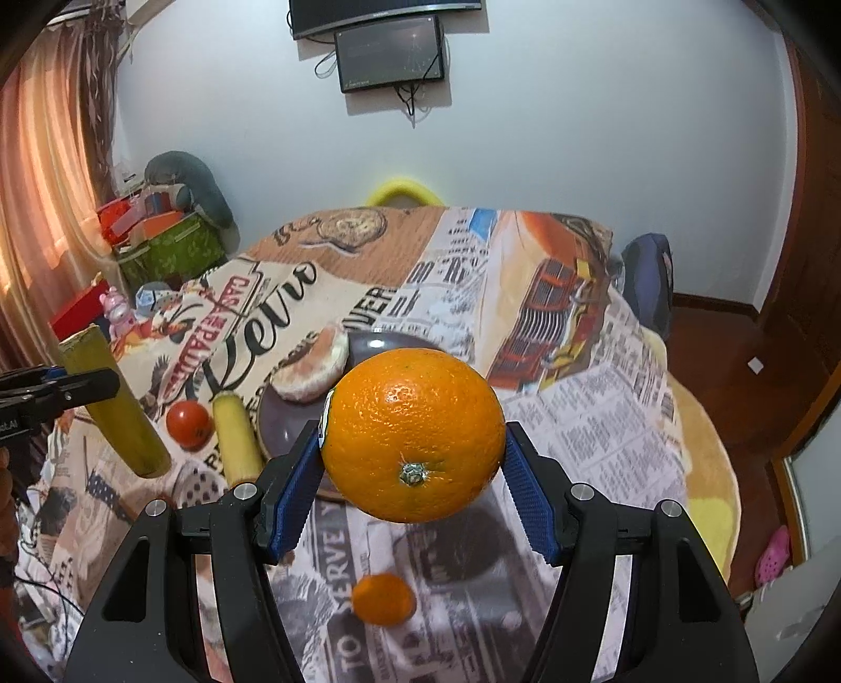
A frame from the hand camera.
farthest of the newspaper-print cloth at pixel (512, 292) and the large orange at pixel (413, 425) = The newspaper-print cloth.
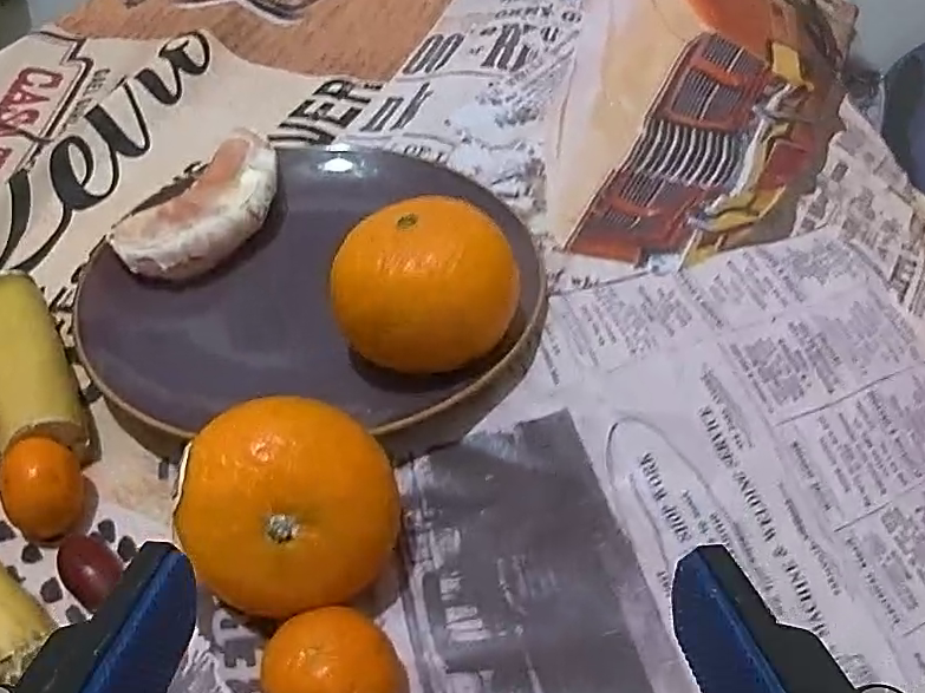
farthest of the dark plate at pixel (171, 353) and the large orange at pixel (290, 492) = The dark plate.
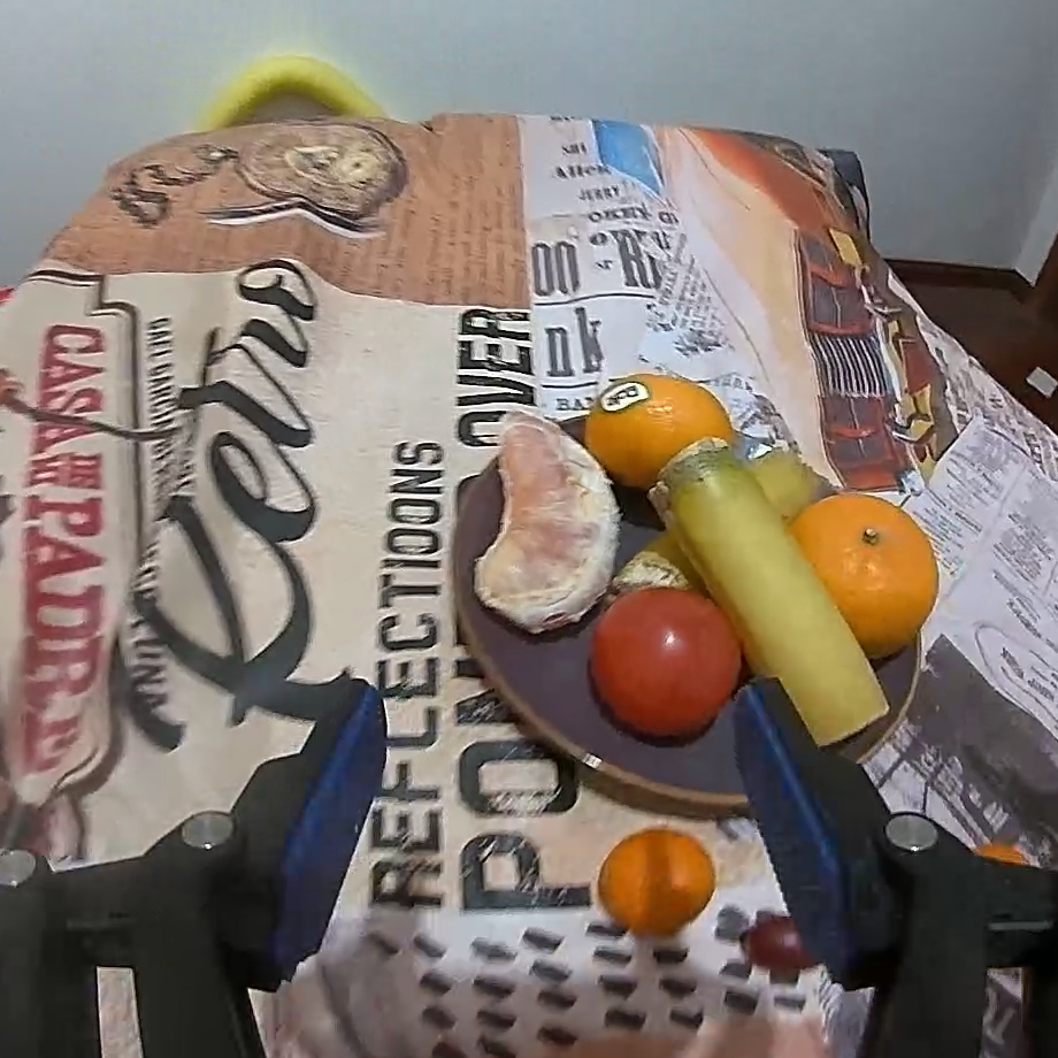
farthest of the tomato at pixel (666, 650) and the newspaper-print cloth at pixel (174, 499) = The newspaper-print cloth.
